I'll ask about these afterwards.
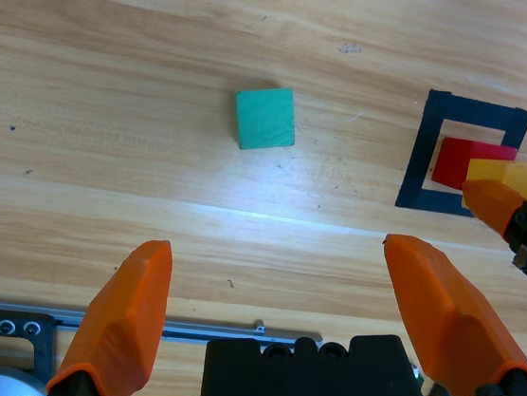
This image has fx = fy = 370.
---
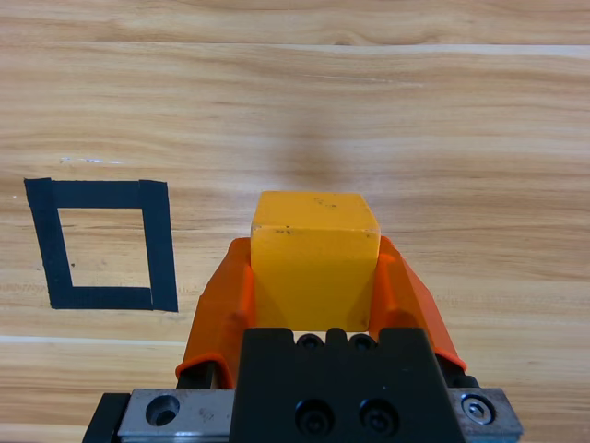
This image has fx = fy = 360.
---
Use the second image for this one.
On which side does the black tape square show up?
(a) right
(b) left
(b) left
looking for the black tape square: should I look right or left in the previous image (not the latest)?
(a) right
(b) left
(a) right
